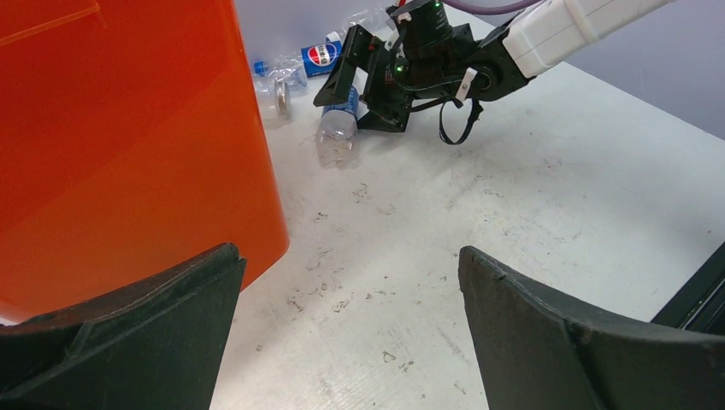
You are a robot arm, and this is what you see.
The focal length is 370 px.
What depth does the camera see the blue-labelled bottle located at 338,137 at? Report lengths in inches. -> 21.0 in
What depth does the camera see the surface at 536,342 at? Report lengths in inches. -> 3.2 in
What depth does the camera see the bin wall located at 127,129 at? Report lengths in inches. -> 9.0 in
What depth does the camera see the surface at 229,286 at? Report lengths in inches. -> 5.3 in
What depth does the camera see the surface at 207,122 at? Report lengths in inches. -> 10.7 in
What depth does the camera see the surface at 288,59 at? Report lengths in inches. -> 28.1 in
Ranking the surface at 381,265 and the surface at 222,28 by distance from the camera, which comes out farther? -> the surface at 381,265
